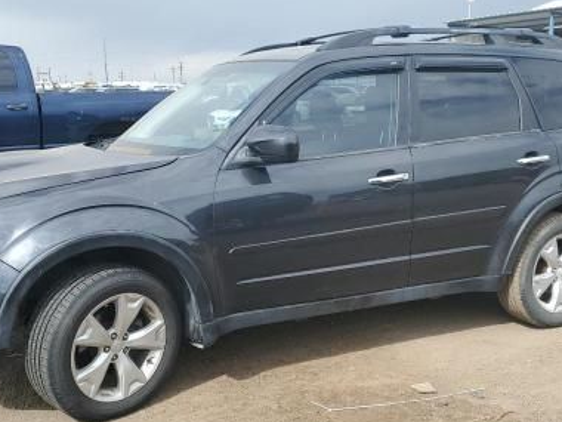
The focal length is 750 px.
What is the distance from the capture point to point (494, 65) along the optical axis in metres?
4.81

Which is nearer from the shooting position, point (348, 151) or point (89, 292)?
point (89, 292)

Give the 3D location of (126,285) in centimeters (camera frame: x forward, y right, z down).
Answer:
(355, -73, 35)

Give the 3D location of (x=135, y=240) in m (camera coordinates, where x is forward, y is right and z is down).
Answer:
(3.57, -0.69, 0.14)

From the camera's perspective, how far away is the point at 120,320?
141 inches

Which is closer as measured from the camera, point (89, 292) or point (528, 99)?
point (89, 292)

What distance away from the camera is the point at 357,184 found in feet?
13.4

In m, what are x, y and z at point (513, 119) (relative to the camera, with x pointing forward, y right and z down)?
(4.78, 1.47, -0.58)

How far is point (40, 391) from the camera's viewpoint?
138 inches

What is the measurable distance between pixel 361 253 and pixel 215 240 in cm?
88

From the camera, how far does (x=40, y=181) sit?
11.8 ft

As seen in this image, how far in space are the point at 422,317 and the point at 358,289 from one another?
1.13m

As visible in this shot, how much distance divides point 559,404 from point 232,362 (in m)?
1.80

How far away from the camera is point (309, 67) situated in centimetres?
418

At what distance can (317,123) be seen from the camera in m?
4.15

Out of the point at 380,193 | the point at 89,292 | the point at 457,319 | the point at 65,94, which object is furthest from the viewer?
the point at 65,94

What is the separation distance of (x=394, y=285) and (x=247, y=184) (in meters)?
1.11

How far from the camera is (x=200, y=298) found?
3.76 metres

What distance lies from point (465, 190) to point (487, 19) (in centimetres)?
2937

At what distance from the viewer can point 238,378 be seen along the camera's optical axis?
162 inches

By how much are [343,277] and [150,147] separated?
1319 millimetres

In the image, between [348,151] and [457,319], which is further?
[457,319]

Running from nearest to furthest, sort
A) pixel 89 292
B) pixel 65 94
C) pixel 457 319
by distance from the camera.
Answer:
pixel 89 292 < pixel 457 319 < pixel 65 94
